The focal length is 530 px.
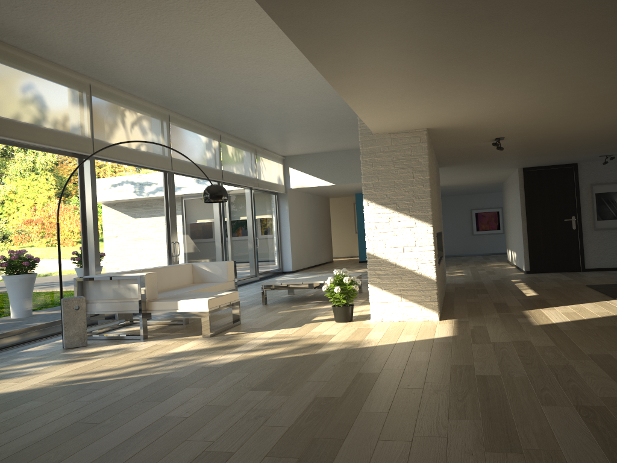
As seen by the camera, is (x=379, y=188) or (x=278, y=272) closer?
(x=379, y=188)

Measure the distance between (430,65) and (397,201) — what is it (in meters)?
2.28

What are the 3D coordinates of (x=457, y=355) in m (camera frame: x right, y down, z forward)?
(1.08, 0.95, 3.89)

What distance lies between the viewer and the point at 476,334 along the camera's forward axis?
4577 millimetres

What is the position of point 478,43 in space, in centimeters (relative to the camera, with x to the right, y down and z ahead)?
(96, -102, 301)

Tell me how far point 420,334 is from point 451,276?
19.0 feet

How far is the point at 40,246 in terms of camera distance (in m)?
5.87

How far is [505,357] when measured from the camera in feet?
12.2

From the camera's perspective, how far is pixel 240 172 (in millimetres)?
11093

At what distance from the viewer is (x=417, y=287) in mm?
5436

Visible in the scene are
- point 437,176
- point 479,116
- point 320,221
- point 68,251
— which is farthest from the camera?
point 320,221

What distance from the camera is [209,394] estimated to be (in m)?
3.27

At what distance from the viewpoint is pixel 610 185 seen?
31.0 ft

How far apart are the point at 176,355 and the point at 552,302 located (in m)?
4.23

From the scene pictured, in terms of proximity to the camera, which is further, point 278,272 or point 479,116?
point 278,272

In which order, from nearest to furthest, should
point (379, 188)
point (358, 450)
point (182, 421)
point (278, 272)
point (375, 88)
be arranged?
point (358, 450), point (182, 421), point (375, 88), point (379, 188), point (278, 272)

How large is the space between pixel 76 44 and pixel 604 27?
15.9 feet

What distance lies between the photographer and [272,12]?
95.6 inches

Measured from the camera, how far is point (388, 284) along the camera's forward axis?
552cm

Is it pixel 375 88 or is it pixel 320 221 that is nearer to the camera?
pixel 375 88

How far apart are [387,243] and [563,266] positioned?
567 cm

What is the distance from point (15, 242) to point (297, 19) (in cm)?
440

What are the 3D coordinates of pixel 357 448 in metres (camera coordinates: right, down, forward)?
(0.21, 0.97, 2.31)
